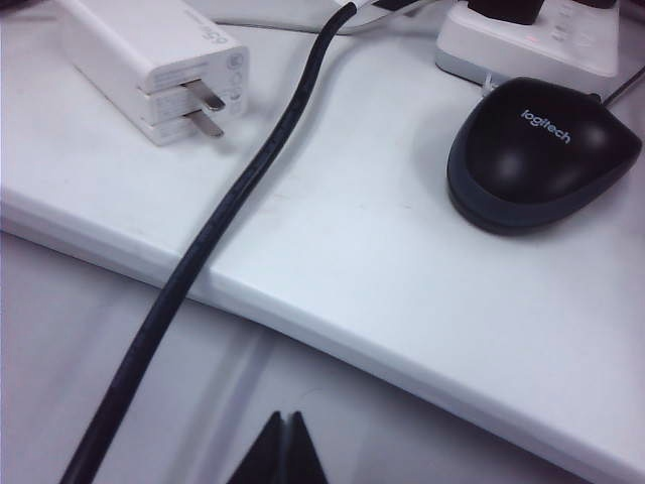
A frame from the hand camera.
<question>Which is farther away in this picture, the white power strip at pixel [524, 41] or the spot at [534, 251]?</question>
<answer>white power strip at pixel [524, 41]</answer>
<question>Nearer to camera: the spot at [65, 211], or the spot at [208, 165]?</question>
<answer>spot at [65, 211]</answer>
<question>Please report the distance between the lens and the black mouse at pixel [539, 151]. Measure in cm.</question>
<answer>16.5</answer>
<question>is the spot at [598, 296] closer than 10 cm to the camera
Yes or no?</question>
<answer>no</answer>
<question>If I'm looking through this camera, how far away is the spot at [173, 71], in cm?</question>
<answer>15.7</answer>
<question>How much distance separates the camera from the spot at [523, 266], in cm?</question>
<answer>16.7</answer>
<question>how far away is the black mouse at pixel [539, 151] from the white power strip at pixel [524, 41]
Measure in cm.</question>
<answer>9.8</answer>
